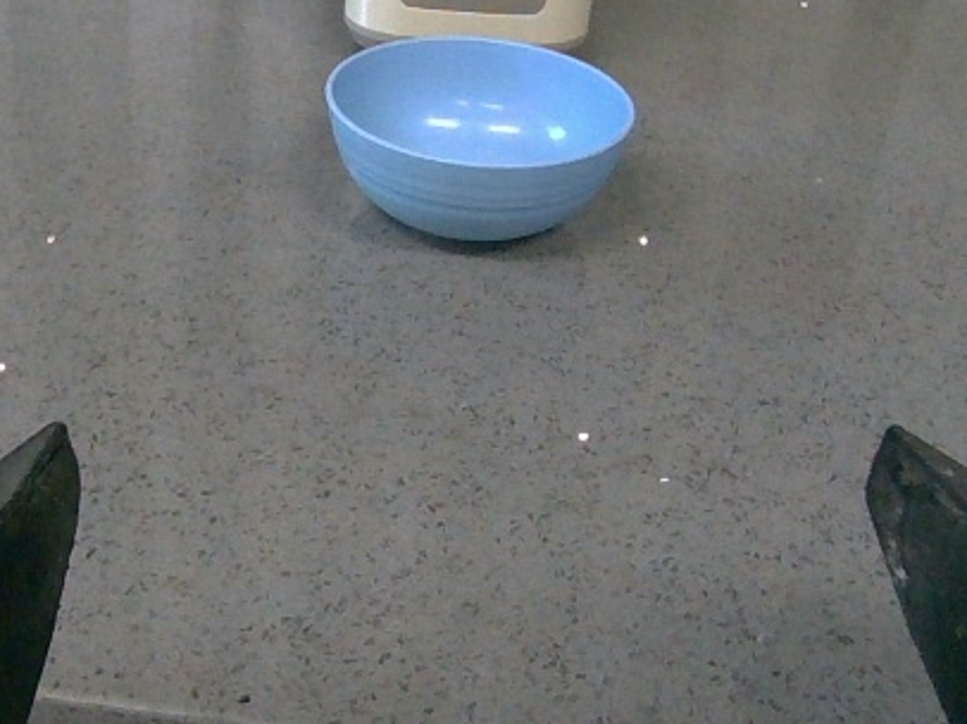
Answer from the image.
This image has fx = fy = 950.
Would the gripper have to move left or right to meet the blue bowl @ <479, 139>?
right

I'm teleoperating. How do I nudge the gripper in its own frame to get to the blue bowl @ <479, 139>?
right 4.3 centimetres; down 11.4 centimetres; forward 35.9 centimetres

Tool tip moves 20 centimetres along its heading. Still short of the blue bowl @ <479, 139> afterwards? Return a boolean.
true

